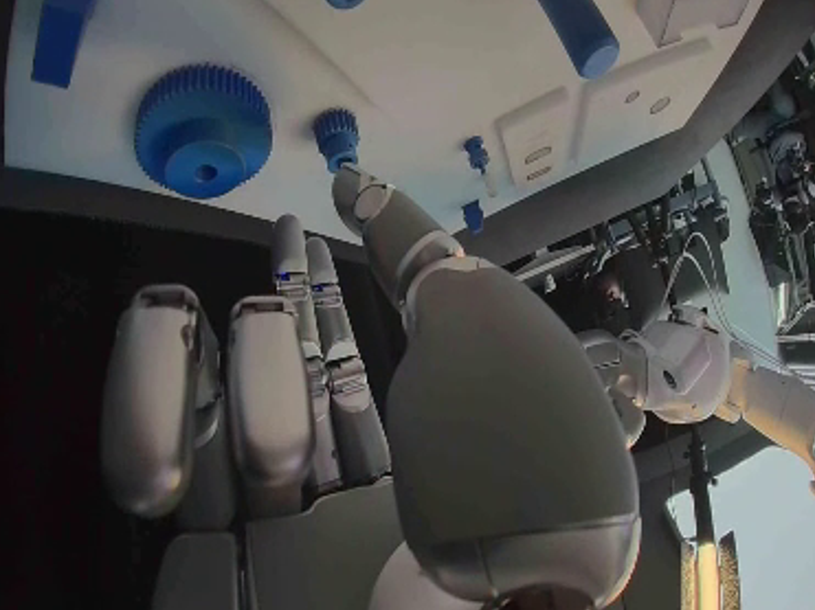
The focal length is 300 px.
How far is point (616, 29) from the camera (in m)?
0.11
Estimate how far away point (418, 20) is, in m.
0.09
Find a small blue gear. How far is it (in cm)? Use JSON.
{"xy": [335, 137], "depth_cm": 13.4}
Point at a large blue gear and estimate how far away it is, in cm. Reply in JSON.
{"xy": [201, 130], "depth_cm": 9.0}
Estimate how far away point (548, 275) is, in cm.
180.1
